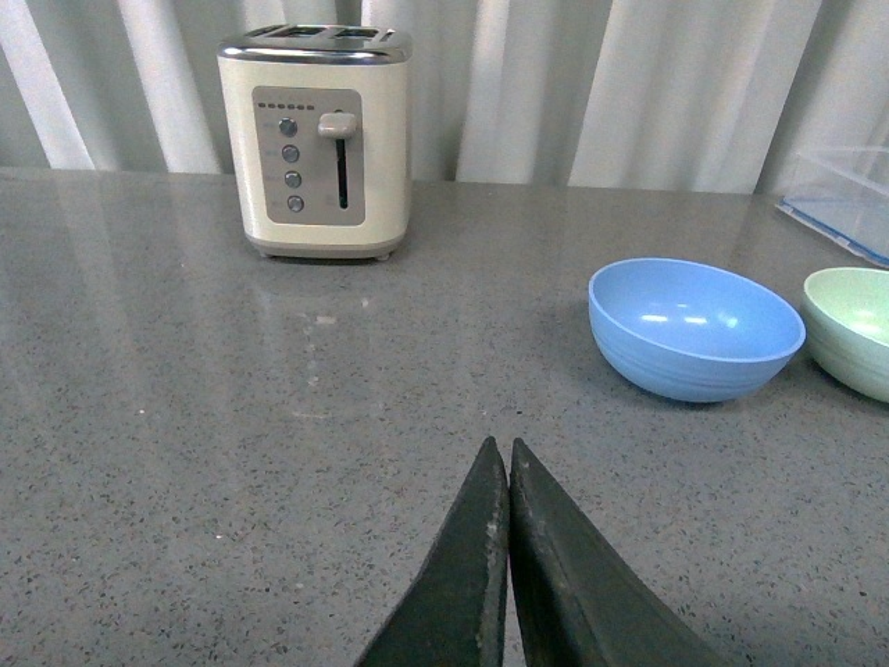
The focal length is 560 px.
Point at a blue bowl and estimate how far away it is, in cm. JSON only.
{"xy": [696, 327], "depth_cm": 40.1}
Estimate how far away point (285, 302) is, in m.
0.449
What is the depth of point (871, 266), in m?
0.563
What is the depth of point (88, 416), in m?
0.324
